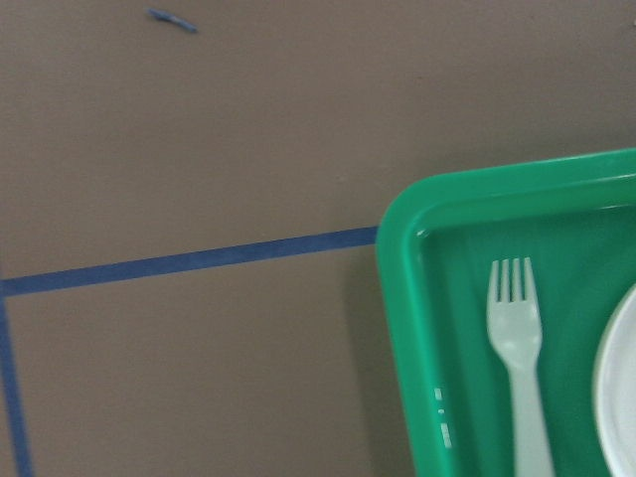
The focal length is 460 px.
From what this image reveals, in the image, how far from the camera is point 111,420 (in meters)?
0.266

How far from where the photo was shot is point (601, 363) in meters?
0.240

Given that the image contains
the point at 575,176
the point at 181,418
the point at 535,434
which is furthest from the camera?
the point at 181,418

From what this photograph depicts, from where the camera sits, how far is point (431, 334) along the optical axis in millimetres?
250

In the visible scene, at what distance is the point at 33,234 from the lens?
0.887ft

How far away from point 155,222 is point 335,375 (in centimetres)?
13.5

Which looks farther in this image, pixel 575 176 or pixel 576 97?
pixel 576 97

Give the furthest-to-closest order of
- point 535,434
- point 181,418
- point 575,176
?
point 181,418, point 535,434, point 575,176

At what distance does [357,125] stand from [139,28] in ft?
0.463

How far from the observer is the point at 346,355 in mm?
259

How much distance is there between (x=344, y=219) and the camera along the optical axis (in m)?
0.261

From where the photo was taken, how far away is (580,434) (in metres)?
0.246

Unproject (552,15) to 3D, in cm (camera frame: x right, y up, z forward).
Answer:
(13.1, 12.6, 25.7)

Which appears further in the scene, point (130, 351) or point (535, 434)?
point (130, 351)

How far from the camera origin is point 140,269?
0.877ft

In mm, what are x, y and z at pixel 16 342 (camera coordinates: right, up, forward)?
(-177, -60, 270)

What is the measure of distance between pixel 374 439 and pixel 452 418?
45 millimetres

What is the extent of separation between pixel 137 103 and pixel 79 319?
0.427 ft

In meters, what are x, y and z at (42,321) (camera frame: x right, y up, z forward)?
(-0.162, -0.047, 0.270)

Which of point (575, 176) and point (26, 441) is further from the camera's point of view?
point (26, 441)

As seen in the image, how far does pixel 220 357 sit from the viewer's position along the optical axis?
0.864 feet

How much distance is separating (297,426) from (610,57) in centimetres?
27.1

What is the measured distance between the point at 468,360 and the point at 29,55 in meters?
0.309
